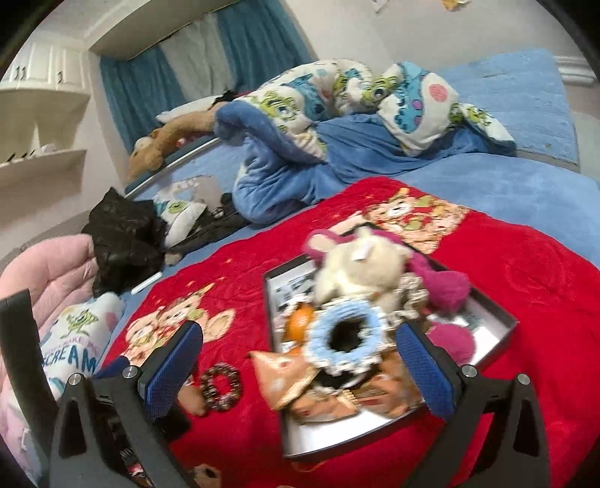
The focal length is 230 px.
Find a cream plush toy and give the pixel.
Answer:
(356, 266)

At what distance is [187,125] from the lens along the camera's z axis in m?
1.052

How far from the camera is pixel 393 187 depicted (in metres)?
0.587

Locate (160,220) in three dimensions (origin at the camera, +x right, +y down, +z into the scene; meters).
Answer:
(-0.749, -0.183, 1.078)

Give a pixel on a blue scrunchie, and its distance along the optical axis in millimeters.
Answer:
(345,338), 182 millimeters

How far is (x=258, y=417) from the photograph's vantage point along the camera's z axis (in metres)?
0.195

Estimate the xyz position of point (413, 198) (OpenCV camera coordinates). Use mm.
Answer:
(268, -133, 483)

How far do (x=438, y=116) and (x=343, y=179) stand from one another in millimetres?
458

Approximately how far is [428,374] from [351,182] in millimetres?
797

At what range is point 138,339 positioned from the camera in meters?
0.437

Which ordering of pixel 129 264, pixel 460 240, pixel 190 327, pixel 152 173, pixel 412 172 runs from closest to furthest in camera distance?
pixel 190 327, pixel 460 240, pixel 412 172, pixel 129 264, pixel 152 173

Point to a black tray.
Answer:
[504, 319]

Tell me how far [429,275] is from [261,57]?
6.819 ft

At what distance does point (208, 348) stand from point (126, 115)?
2.008m

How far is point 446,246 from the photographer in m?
0.297

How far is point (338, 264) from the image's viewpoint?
21.6 cm

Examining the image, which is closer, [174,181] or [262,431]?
[262,431]

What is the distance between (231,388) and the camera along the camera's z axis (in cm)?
24.2

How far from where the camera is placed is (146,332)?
45.4 cm

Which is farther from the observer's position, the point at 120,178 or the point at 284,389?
the point at 120,178
